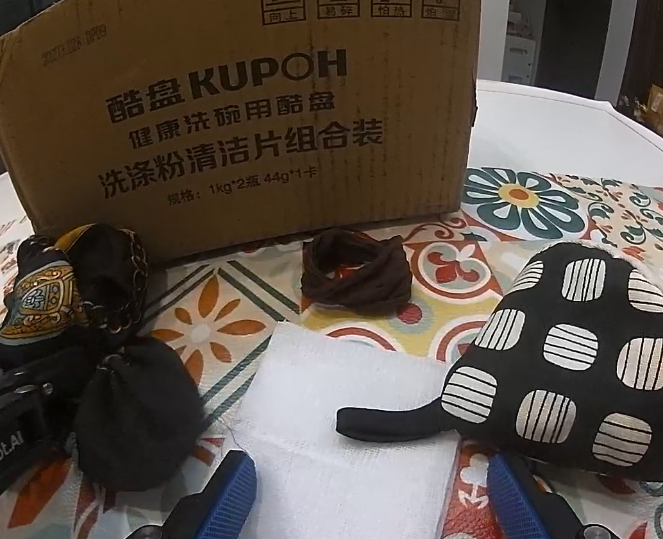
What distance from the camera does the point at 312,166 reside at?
181 millimetres

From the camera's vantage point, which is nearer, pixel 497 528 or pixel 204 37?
pixel 497 528

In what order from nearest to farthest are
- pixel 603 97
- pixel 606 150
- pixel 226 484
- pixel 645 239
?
pixel 226 484, pixel 645 239, pixel 606 150, pixel 603 97

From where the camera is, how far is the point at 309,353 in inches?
5.70

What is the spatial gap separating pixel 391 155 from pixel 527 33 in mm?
3627

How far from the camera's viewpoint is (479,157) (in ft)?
0.930

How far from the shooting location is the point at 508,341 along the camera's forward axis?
0.368 feet

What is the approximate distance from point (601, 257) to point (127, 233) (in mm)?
190

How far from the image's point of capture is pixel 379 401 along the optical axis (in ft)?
0.418

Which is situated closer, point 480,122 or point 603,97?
point 480,122

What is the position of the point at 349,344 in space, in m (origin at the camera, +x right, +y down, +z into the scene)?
(0.007, 0.028, 0.148)

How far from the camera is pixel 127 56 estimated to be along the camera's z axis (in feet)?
0.428

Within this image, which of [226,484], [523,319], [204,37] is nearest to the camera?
[226,484]

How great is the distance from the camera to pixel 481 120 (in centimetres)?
35.5

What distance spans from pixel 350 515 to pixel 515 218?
0.187m

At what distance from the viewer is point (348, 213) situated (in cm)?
20.2

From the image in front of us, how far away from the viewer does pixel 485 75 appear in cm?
117.8

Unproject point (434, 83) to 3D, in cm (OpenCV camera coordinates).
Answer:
(4.3, -8.6, 16.1)

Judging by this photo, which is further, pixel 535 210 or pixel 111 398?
pixel 535 210

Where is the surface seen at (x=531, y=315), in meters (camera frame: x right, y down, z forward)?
(0.063, 0.013, 0.114)

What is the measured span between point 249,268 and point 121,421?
0.098 m

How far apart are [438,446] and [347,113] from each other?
139 millimetres

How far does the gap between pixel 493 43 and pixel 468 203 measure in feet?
4.003
